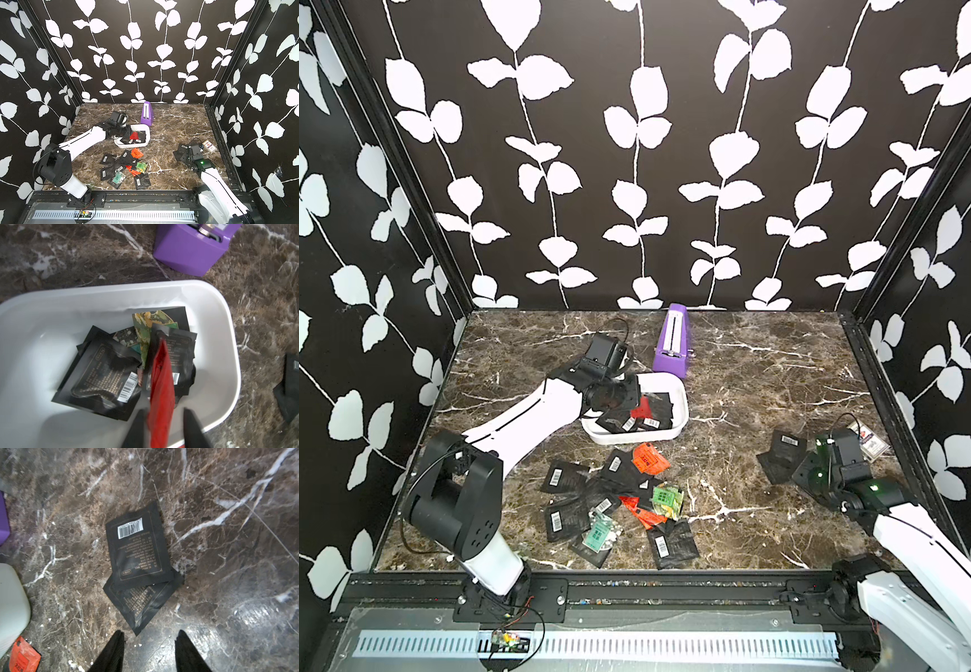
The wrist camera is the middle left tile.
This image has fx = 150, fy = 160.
fingertips → the storage box @ [18, 364] = 153 millimeters.
